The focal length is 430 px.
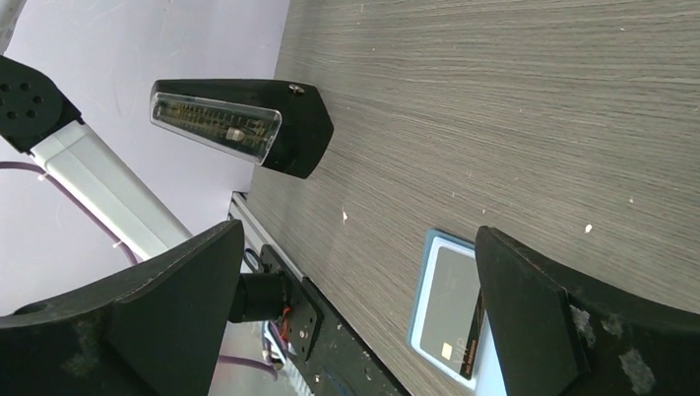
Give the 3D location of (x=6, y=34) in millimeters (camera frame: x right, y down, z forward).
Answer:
(-305, -145, 381)

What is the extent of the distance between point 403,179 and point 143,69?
50.1cm

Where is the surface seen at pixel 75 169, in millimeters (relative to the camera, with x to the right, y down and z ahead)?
(-261, -27, 410)

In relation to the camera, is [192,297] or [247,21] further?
[247,21]

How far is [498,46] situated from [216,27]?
536 mm

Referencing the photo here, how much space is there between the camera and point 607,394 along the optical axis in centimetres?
6.8

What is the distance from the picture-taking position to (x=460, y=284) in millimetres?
319

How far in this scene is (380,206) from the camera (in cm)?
42.8

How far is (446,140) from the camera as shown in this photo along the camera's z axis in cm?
35.9

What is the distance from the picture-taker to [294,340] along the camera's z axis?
536 millimetres

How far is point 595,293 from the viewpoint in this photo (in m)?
0.083

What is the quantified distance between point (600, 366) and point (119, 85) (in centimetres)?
74.8

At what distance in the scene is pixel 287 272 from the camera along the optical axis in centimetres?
57.8

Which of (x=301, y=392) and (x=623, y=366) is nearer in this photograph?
(x=623, y=366)

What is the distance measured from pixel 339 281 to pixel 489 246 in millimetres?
366

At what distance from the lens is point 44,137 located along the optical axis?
15.48 inches

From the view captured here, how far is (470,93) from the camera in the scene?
0.341 meters

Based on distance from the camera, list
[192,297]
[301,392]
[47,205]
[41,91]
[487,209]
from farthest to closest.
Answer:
1. [47,205]
2. [301,392]
3. [41,91]
4. [487,209]
5. [192,297]

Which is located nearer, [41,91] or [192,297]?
[192,297]

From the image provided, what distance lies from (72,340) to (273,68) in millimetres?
761

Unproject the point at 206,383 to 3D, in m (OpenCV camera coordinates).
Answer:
(-0.040, 0.052, 0.122)

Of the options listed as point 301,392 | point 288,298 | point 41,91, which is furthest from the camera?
point 288,298

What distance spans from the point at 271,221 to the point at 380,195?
0.935ft
